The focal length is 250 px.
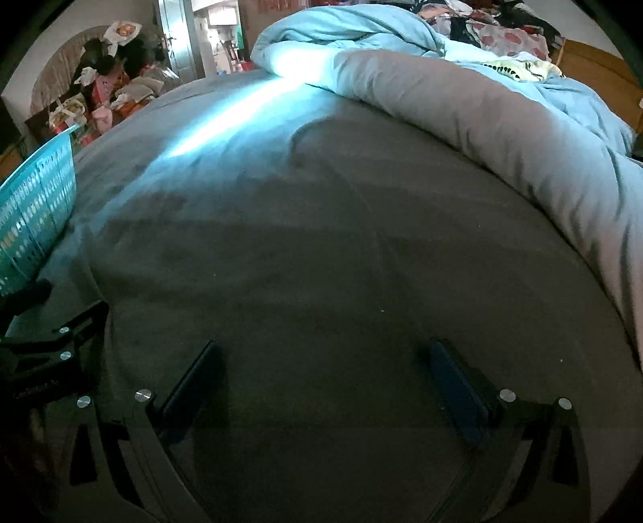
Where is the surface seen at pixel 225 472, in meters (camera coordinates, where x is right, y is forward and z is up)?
(-0.040, 0.072, -0.084)

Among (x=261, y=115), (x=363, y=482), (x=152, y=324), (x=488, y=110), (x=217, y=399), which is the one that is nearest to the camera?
(x=363, y=482)

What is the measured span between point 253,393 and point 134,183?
270 mm

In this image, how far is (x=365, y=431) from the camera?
85 mm

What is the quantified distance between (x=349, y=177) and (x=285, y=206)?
2.42 inches

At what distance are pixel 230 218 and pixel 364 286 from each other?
0.339 feet

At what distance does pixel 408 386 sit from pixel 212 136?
0.342 m

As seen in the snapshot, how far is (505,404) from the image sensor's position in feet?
0.176

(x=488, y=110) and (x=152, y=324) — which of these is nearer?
(x=152, y=324)

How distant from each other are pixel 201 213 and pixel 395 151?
19.2cm

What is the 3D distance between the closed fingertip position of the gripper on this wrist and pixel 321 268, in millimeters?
39

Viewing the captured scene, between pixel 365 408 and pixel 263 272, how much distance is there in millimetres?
87

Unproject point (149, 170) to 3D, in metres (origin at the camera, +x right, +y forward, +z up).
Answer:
(-0.208, 0.228, 0.123)

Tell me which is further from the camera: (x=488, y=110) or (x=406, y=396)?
(x=488, y=110)

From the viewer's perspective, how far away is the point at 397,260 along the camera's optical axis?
0.450 feet

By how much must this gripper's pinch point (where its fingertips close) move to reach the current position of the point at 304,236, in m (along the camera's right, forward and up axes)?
(-0.011, 0.021, 0.058)

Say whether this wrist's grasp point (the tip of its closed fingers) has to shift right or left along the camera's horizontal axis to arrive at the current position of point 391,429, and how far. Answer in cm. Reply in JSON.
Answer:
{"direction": "right", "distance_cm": 2.8}

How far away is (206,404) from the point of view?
9.1cm

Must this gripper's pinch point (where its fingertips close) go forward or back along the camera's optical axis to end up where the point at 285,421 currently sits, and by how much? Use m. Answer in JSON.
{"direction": "back", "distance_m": 0.041}

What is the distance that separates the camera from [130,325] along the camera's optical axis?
11.1cm

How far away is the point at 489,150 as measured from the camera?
0.190 m

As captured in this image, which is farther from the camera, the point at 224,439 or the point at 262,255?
the point at 262,255

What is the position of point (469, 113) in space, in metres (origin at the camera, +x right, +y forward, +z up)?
(0.163, 0.193, 0.174)

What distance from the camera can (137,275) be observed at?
0.133 meters

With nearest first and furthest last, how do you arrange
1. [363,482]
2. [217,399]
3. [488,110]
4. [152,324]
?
[363,482]
[217,399]
[152,324]
[488,110]

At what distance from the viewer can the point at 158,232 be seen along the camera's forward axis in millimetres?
158

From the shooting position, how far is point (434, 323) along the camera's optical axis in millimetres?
113
